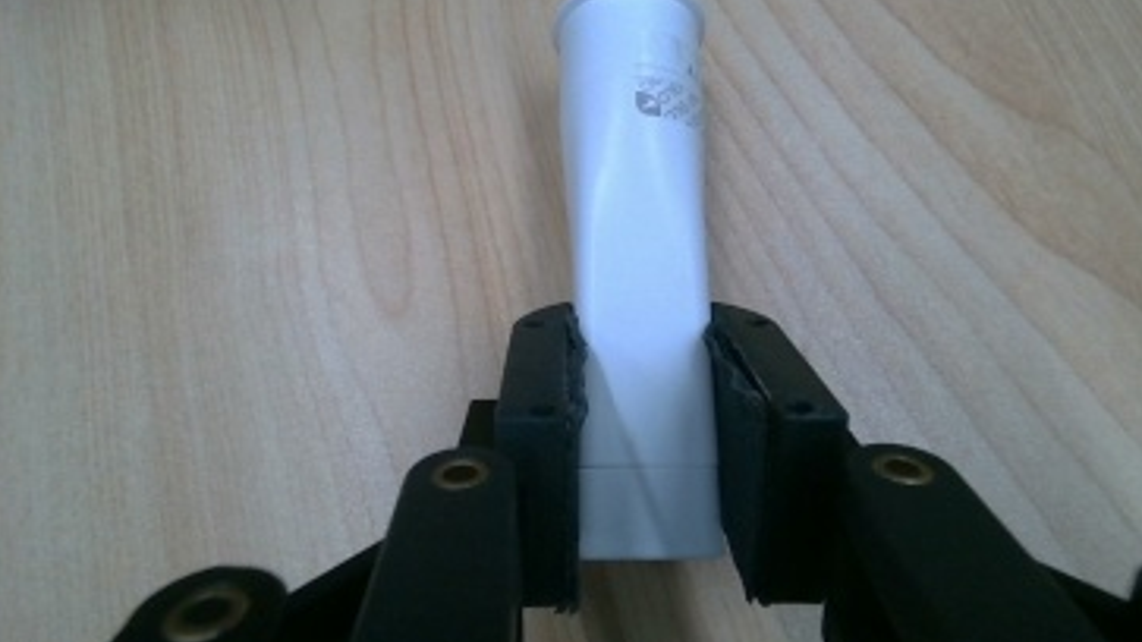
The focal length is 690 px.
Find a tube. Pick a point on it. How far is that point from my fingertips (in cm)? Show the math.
Where the fingertips would meet: at (634, 351), depth ≈ 11.2 cm
Tube: at (640, 231), depth ≈ 8.3 cm
Forward = object depth − fingertip depth = 8.3 − 11.2 = -2.9 cm
Right of the fingertips ≈ -0.2 cm
Down from the fingertips ≈ -1.6 cm
Distance = √(forward² + right² + down²) = √((-2.9)² + (-0.2)² + (-1.6)²) = 3.3 cm
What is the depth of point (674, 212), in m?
0.083
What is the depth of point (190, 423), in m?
0.111
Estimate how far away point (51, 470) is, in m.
0.108
